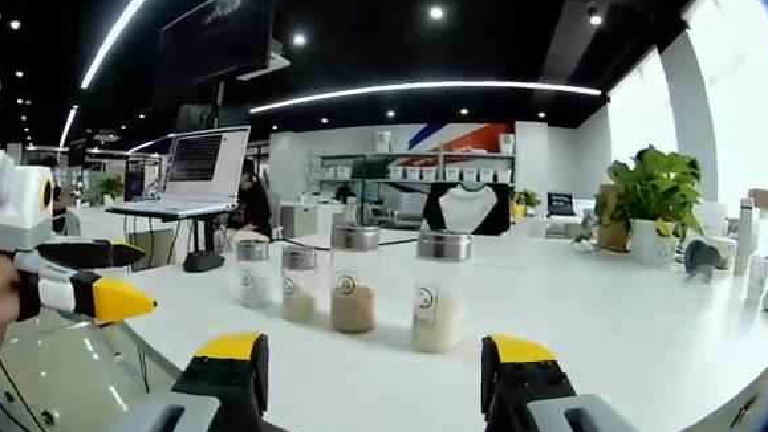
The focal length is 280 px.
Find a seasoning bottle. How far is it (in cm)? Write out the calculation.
Pixel: (300, 273)
Endpoints: (281, 283), (316, 283)
Apparent size = 316 − 281 = 35 px
Physical size ≈ 4.2 cm
Depth = focal length × physical size / apparent size = 280 × 4.2 / 35 = 33.6 cm
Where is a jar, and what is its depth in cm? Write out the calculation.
Pixel: (353, 240)
Endpoints: (332, 277), (376, 278)
Apparent size = √((376 − 332)² + (278 − 277)²) = 44 px
Physical size ≈ 4.8 cm
Depth = focal length × physical size / apparent size = 280 × 4.8 / 44 = 30.5 cm
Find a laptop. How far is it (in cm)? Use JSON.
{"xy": [199, 183], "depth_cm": 77.0}
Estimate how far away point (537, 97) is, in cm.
414.5
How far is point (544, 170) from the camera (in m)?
4.490
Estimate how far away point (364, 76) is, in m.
4.188
